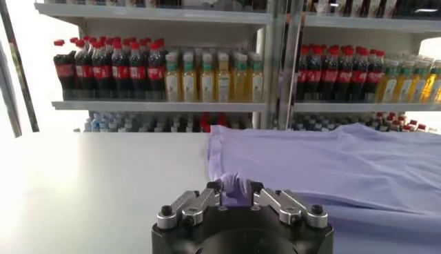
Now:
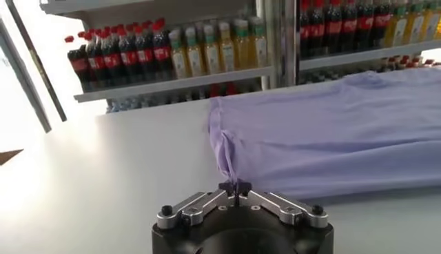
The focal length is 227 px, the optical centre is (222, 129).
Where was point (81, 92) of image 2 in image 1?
[61, 99]
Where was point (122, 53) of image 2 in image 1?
[114, 66]
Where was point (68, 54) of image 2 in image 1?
[54, 57]
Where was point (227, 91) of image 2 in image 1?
[217, 121]
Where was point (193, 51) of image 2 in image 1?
[188, 76]
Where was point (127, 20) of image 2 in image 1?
[125, 34]
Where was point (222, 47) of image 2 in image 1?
[218, 77]
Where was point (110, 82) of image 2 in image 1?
[95, 94]
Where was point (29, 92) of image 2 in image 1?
[4, 88]
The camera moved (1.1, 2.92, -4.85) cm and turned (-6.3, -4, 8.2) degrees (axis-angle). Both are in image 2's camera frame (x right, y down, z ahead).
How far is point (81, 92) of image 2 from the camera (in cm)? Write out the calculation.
Match in image 1: (61, 99)
Lens distortion: small
Without the rotation = (61, 99) rotated by (6.3, 4, -8.2) degrees = (77, 97)
Parallax in y = 97 - 92 = 5 px, too small to triangulate
Estimated depth ~ 101.7 cm
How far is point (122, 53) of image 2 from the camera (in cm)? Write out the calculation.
Match in image 1: (114, 66)
Lens distortion: small
Without the rotation = (114, 66) rotated by (6.3, 4, -8.2) degrees = (120, 56)
Parallax in y = 56 - 53 = 3 px, too small to triangulate
Estimated depth ~ 95.4 cm
